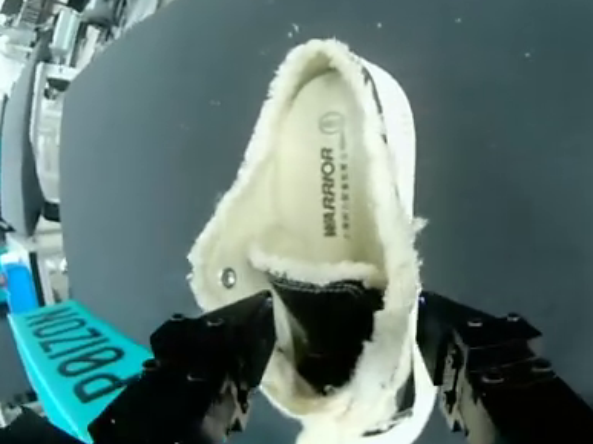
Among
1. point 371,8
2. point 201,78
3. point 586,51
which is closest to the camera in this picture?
point 586,51

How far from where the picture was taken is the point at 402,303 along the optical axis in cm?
9.4

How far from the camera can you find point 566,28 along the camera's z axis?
11.4cm

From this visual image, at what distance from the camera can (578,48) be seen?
11.3 centimetres

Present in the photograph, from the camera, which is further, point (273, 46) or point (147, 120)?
point (147, 120)

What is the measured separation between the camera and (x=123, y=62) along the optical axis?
346mm

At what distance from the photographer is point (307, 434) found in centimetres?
14.6

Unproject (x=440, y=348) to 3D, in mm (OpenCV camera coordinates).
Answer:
(43, 41, 89)

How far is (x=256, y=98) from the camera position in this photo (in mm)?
231

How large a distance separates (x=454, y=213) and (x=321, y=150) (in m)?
0.09

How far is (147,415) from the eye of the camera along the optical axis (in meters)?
0.06

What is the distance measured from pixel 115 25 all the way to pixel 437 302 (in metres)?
2.34

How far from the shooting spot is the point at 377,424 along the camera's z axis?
0.14 metres

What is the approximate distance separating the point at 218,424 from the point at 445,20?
0.728 ft

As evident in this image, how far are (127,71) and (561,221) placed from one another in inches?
17.97

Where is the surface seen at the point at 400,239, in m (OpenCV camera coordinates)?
(0.032, 0.006, 0.098)

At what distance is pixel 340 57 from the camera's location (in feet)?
0.47

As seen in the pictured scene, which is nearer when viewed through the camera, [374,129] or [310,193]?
[374,129]

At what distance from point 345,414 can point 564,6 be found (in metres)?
0.26

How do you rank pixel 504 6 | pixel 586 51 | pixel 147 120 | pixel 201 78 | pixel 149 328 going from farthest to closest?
pixel 149 328 → pixel 147 120 → pixel 201 78 → pixel 504 6 → pixel 586 51

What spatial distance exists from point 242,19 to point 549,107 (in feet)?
0.79

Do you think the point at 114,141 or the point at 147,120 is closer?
the point at 147,120

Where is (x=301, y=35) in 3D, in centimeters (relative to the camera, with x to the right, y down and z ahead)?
(0.0, -13.3, 20.7)
